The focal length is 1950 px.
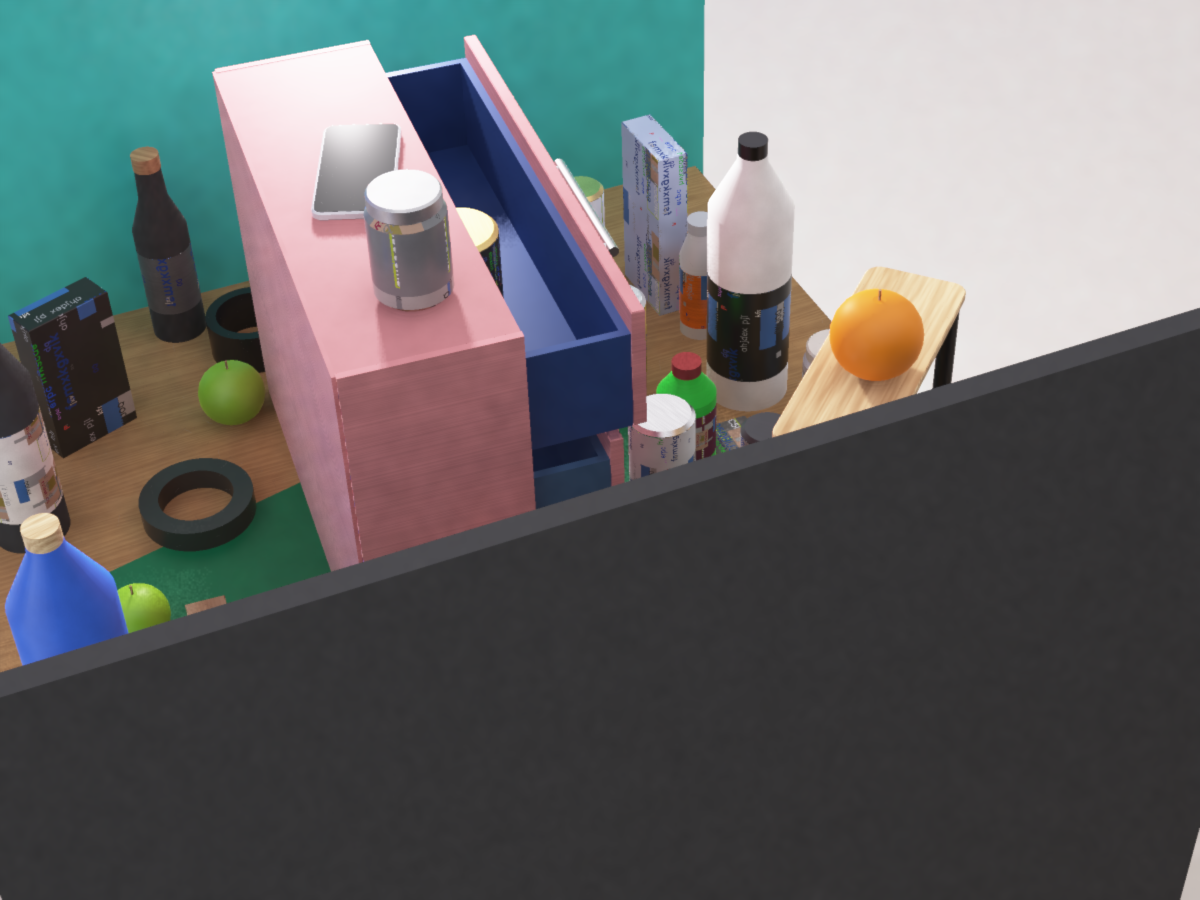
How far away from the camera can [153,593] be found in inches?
71.98

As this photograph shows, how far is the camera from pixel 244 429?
2.09m

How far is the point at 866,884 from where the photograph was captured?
161.6 centimetres

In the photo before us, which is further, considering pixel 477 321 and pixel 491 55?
pixel 491 55

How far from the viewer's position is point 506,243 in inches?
73.54

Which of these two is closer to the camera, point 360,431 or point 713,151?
point 360,431

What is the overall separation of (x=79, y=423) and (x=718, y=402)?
679 mm

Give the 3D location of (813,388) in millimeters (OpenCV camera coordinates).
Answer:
(183, -53, 1668)

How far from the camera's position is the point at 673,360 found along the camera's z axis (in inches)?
76.96

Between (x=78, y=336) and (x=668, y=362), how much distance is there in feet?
2.07

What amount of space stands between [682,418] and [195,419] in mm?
560

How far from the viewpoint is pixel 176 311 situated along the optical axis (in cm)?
218.4

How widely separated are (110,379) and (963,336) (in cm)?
178.8

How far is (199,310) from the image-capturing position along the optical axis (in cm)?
220.7

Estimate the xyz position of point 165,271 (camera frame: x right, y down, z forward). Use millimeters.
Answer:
(-479, -197, 2148)

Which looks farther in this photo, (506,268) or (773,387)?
(773,387)

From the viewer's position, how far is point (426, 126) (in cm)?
197.7
